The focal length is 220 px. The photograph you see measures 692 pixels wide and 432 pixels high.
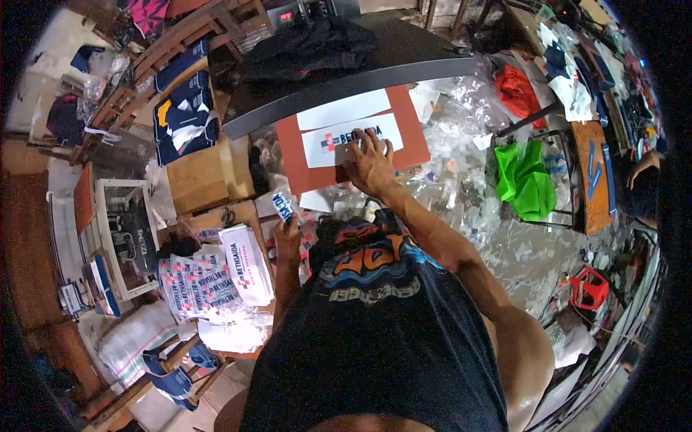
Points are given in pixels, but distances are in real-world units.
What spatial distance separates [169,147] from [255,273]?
79.3 centimetres

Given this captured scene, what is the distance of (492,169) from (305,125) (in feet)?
4.628

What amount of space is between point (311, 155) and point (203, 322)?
0.862 m

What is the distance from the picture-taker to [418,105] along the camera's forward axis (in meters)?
1.318

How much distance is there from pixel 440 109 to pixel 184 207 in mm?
1632

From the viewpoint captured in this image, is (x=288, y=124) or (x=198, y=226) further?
(x=198, y=226)

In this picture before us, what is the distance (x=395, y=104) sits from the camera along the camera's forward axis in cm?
54.0

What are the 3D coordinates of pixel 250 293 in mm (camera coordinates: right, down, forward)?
(-293, 287, 678)

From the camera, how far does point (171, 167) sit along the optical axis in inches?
34.38

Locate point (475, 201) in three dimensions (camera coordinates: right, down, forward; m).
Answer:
(0.956, -0.054, 1.300)

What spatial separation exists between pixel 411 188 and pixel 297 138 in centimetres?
96.5

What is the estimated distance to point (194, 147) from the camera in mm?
825

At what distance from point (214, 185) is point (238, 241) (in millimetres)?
378

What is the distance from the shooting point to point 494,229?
127.5cm

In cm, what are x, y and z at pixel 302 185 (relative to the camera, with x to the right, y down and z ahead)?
(-8.9, -6.3, 58.2)

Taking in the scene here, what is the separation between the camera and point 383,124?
1.784ft

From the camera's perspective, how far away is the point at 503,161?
3.740 feet

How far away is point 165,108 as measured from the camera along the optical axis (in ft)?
2.564

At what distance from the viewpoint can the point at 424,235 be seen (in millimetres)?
415
